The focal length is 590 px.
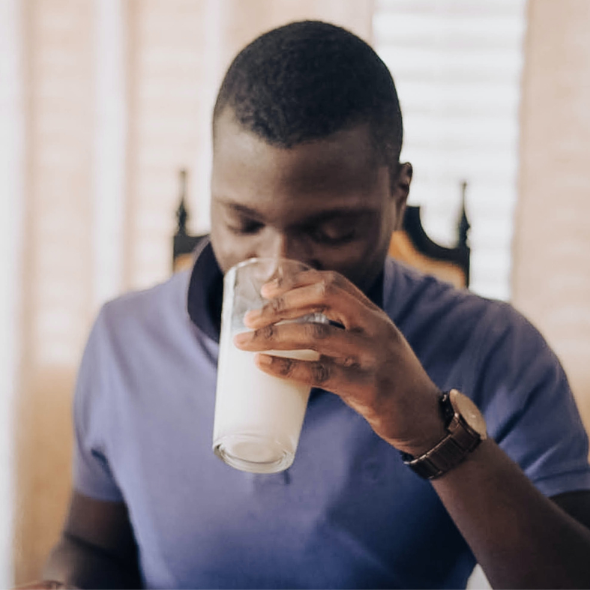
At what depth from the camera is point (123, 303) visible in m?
0.99

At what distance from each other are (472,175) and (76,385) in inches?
56.2

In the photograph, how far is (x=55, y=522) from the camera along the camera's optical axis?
71.7 inches

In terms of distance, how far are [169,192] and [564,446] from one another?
1.41 metres

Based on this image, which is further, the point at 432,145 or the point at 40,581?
the point at 432,145

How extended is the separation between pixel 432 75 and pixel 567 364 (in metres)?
1.01

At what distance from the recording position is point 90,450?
91 centimetres

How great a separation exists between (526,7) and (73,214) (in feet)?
5.08

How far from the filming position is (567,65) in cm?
182

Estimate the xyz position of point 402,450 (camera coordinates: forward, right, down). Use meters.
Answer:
(0.61, 0.11, 0.16)

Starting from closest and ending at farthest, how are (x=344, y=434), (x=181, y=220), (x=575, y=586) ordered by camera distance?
(x=575, y=586)
(x=344, y=434)
(x=181, y=220)

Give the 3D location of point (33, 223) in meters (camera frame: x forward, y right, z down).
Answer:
(1.75, -0.77, -0.21)

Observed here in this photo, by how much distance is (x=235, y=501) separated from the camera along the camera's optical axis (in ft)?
2.58

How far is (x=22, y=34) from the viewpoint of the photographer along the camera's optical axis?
167 cm

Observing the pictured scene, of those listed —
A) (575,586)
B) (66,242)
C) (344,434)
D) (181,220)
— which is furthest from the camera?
(66,242)

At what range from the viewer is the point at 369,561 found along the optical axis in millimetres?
776

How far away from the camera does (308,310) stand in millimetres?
506

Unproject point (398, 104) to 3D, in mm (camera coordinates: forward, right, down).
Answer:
(756, 132, -243)

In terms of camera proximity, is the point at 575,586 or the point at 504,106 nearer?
the point at 575,586

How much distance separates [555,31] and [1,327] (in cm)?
189

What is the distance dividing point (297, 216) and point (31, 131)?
135 centimetres

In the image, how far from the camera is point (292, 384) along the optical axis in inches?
22.2

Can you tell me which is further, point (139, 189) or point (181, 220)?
point (139, 189)
